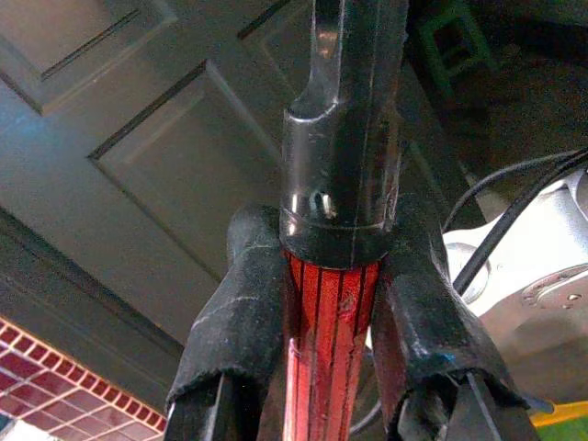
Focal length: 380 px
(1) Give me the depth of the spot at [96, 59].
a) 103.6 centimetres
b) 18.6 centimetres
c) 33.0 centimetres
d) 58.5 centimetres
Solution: d)
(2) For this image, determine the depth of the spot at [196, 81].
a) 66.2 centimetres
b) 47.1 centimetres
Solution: a)
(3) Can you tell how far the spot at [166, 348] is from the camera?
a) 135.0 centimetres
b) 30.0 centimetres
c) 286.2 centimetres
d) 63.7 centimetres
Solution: d)
